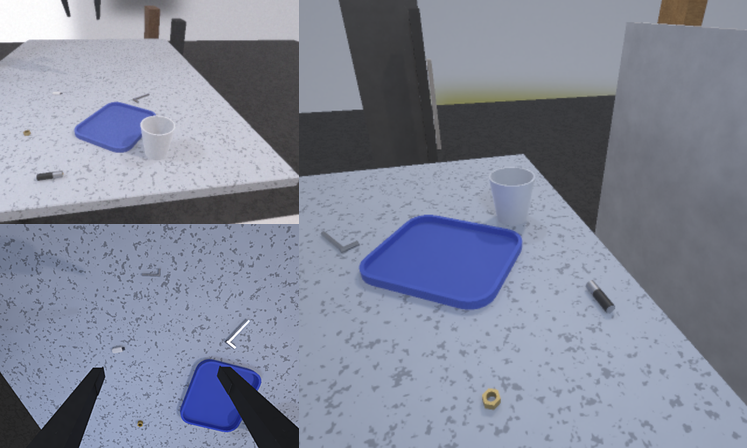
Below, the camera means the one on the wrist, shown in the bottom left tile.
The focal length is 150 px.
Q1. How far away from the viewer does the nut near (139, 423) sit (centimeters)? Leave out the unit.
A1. 44.9

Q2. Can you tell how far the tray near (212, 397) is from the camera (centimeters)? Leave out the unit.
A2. 41.7

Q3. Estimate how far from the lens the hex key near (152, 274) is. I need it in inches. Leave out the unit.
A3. 13.1

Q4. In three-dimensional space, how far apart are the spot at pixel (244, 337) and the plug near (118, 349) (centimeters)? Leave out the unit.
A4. 32.5

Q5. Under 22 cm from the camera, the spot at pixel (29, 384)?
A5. no

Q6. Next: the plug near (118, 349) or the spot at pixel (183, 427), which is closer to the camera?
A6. plug near (118, 349)

